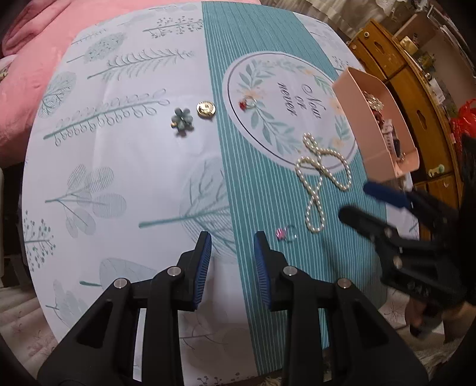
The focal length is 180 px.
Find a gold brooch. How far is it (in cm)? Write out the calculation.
Location: (206, 108)
Opposite edges: (196, 111), (215, 108)
Span in pixels = sqrt((215 - 196)^2 + (111 - 108)^2) = 19 px
True span: about 2.0 cm
Distance from the camera = focal length * true span / span in pixels = 180 * 2.0 / 19 = 18.9 cm
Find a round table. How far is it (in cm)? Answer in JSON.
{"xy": [125, 178], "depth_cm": 15.4}
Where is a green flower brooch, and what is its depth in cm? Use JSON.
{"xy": [182, 119], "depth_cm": 16.4}
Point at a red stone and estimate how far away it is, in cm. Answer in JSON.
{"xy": [248, 103], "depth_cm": 19.3}
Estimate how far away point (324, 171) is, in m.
0.19
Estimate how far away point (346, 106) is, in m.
0.21
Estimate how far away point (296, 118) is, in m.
0.20
